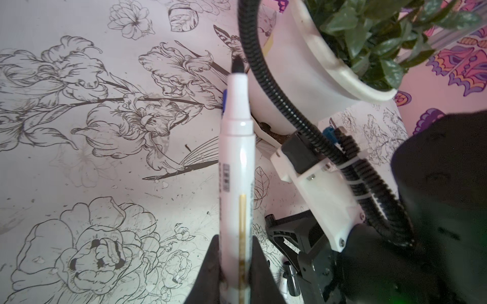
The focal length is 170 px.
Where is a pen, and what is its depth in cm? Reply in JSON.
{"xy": [237, 157], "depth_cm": 5.7}
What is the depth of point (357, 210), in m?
0.148
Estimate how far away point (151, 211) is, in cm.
18.2
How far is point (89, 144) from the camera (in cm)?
17.6
